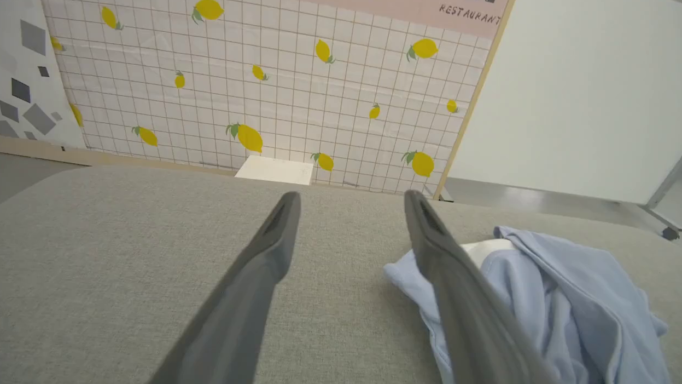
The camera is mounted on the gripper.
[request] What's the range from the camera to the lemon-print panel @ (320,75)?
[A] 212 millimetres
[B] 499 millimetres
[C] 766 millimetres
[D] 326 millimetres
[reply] C
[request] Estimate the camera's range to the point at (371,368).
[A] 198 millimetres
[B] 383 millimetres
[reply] A
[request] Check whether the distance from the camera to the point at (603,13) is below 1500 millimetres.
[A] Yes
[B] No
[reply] A
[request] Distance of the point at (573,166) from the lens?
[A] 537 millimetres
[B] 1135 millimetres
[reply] B
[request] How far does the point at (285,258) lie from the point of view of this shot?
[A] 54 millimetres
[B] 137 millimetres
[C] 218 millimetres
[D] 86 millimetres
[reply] D
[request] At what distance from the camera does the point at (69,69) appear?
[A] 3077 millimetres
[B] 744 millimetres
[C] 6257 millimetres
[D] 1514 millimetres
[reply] B
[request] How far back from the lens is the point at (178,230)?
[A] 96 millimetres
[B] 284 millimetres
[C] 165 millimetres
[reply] B
